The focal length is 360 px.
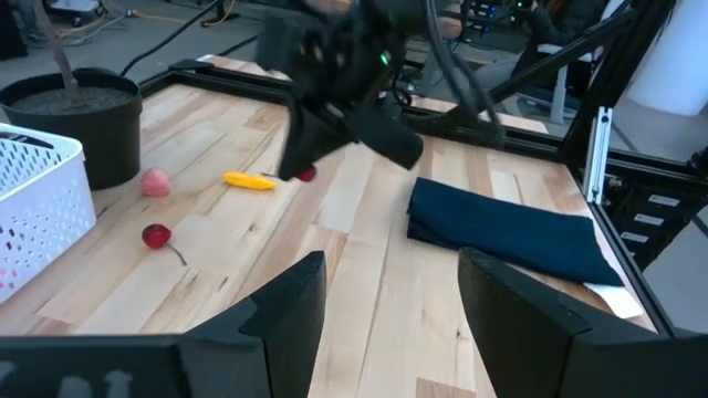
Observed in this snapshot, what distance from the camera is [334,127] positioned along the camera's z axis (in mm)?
295

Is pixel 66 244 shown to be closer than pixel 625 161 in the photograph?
Yes

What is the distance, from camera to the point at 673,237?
0.647 m

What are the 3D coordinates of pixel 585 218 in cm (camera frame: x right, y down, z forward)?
(29.4, 2.0, 45.9)

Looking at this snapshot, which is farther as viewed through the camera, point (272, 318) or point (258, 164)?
point (258, 164)

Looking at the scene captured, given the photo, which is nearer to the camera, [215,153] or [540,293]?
[540,293]

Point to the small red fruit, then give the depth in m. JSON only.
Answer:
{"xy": [304, 175], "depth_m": 0.342}

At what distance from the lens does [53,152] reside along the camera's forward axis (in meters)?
0.331

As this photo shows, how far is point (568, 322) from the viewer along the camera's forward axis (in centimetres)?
6.2

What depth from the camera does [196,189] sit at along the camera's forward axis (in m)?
0.431

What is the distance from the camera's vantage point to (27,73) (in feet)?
7.896

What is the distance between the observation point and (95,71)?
0.436m

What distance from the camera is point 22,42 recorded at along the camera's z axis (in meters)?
2.611

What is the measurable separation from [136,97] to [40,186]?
145mm

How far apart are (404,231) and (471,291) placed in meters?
0.329

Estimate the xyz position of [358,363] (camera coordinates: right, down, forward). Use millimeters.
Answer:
(1, 128, 286)

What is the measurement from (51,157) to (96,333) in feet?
0.584

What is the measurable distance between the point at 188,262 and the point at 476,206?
0.341 m
